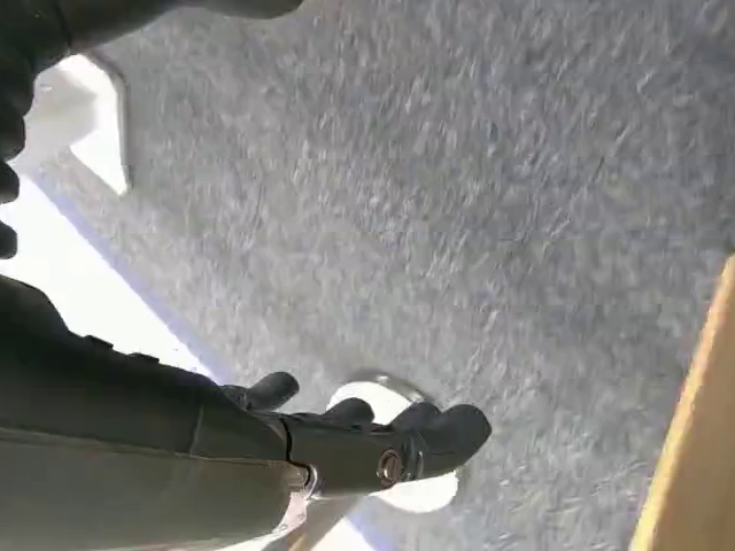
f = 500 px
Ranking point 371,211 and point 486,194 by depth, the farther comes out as point 371,211.
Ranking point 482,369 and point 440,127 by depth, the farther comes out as point 482,369.
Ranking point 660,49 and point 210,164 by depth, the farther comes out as point 210,164.
